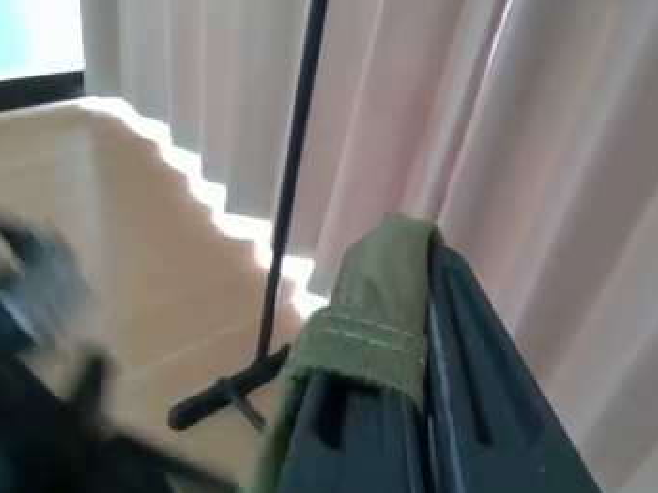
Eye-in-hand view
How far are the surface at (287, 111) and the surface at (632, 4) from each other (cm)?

78.8 centimeters

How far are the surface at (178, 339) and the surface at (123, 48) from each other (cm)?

98.1 centimeters

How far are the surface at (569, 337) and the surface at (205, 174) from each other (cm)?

107.2 centimeters

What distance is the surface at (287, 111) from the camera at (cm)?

139.0 centimeters

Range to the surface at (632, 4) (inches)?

29.4 inches

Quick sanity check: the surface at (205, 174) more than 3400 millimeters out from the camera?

No

